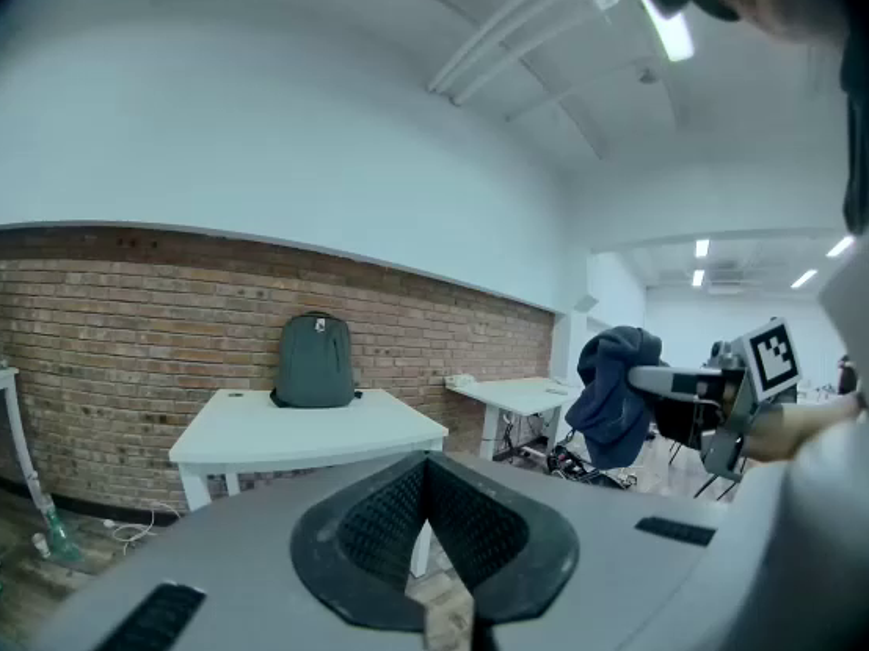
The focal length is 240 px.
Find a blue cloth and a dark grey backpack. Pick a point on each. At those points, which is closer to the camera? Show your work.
Blue cloth: pixel (610, 413), depth ≈ 22.3 cm
Dark grey backpack: pixel (314, 355), depth ≈ 88.7 cm
Compare the depths: 22.3 < 88.7
Answer: blue cloth
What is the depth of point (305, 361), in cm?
85.0
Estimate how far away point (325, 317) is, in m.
1.06
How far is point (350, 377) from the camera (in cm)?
95.0
